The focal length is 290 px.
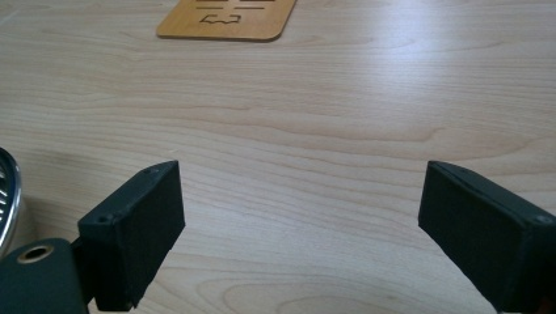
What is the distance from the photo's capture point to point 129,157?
21.4cm

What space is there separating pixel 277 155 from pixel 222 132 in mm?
48

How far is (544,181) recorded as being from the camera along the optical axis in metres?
0.16

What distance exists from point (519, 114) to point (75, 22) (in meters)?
0.47

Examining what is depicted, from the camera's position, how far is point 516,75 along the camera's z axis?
0.20m

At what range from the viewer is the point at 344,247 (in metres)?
0.15

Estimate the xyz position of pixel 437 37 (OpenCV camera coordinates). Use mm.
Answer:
(135, -101, 238)

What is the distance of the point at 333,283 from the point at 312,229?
0.098 feet

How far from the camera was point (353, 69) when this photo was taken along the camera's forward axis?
0.23 meters

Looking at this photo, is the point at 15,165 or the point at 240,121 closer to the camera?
the point at 15,165

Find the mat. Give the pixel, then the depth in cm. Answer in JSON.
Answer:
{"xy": [230, 18], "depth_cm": 29.7}

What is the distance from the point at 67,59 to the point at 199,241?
11.01 inches

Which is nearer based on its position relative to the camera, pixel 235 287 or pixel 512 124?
pixel 235 287

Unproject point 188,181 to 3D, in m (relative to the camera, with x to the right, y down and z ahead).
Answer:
(-0.061, 0.017, 0.193)

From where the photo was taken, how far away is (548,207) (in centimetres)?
14.9

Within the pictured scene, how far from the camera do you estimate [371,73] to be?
0.23m

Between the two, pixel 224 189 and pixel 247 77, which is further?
pixel 247 77

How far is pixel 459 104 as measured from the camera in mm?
196
